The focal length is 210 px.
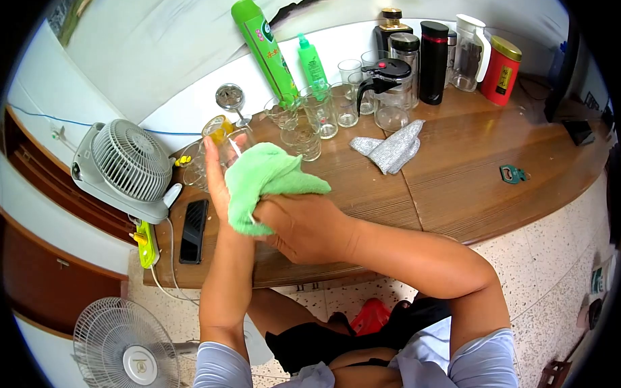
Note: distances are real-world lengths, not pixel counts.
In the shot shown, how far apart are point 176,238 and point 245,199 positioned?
1.260 feet

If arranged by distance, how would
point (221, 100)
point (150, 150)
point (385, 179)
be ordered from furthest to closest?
1. point (221, 100)
2. point (150, 150)
3. point (385, 179)

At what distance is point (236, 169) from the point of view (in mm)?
237

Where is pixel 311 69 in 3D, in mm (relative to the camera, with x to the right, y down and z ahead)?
(3, -304, 441)

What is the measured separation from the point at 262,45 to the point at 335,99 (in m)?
0.224

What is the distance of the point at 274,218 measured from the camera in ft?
0.755

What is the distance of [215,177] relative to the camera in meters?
0.252

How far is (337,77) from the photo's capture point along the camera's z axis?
52.1cm

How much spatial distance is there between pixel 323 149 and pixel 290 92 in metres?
0.183

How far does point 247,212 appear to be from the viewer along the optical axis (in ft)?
0.724

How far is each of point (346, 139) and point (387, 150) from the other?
0.115 meters

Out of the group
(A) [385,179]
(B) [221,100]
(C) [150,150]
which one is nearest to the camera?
(A) [385,179]

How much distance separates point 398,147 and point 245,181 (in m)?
0.302

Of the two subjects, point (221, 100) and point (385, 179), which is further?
point (221, 100)

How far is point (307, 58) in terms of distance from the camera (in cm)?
41.6

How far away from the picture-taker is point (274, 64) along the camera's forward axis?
1.367ft

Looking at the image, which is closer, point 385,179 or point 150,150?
point 385,179

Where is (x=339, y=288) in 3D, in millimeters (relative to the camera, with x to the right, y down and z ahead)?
(162, 523, 1058)

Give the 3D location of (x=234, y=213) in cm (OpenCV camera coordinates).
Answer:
(-8.3, 2.1, 21.5)

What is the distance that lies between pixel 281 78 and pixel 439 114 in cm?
40.6

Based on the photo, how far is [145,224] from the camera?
0.484 m

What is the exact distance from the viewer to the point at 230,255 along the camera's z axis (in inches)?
11.13
